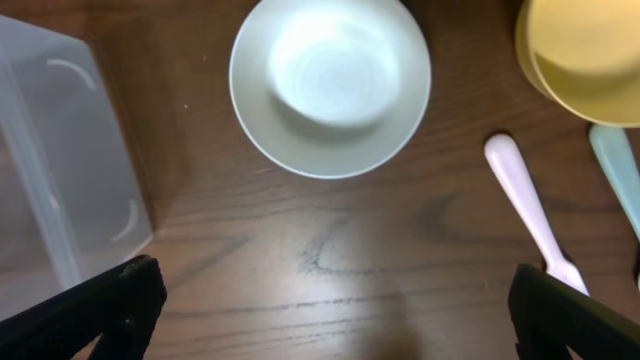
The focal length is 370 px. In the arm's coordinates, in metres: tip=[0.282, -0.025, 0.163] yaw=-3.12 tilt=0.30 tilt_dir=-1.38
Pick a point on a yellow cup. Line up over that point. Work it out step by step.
Yellow cup: at (604, 27)
Spot straight below the gripper: (344, 171)
Offset right in the picture: about 0.174 m
Offset up in the picture: about 0.100 m
Picture right, in the arm's axes = (cos(yaw), sin(yaw)) = (cos(-3.12), sin(-3.12)) = (-1.000, -0.022)
Picture up, in the arm's axes = (-sin(yaw), cos(yaw)) = (0.022, -1.000)
Move = offset right * picture right + offset up * picture up = 0.174 * (-1.000, -0.022) + 0.100 * (0.022, -1.000) = (-0.172, -0.104) m
New position = tip + move = (0.282, -0.025) + (-0.172, -0.104) = (0.110, -0.129) m
Distance to move = sqrt((-0.172)^2 + (-0.104)^2) = 0.201 m
Lined up already (within 0.02 m)? 0.201 >= 0.02, so no
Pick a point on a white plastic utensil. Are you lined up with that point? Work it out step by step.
White plastic utensil: at (504, 157)
Spot straight below the gripper: (344, 171)
Offset right in the picture: about 0.113 m
Offset up in the picture: about 0.012 m
Picture right, in the arm's axes = (cos(yaw), sin(yaw)) = (cos(-3.12), sin(-3.12)) = (-1.000, -0.022)
Picture up, in the arm's axes = (-sin(yaw), cos(yaw)) = (0.022, -1.000)
Move = offset right * picture right + offset up * picture up = 0.113 * (-1.000, -0.022) + 0.012 * (0.022, -1.000) = (-0.113, -0.014) m
New position = tip + move = (0.282, -0.025) + (-0.113, -0.014) = (0.169, -0.039) m
Distance to move = sqrt((-0.113)^2 + (-0.014)^2) = 0.114 m
Lined up (within 0.02 m)? 0.114 >= 0.02, so no
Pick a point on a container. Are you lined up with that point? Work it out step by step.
Container: at (63, 223)
Spot straight below the gripper: (344, 171)
Offset right in the picture: about -0.142 m
Offset up in the picture: about -0.012 m
Picture right, in the arm's axes = (cos(yaw), sin(yaw)) = (cos(-3.12), sin(-3.12)) = (-1.000, -0.022)
Picture up, in the arm's axes = (-sin(yaw), cos(yaw)) = (0.022, -1.000)
Move = offset right * picture right + offset up * picture up = -0.142 * (-1.000, -0.022) + (-0.012) * (0.022, -1.000) = (0.142, 0.015) m
New position = tip + move = (0.282, -0.025) + (0.142, 0.015) = (0.424, -0.010) m
Distance to move = sqrt(0.142^2 + 0.015^2) = 0.143 m
Lined up (within 0.02 m)? 0.143 >= 0.02, so no
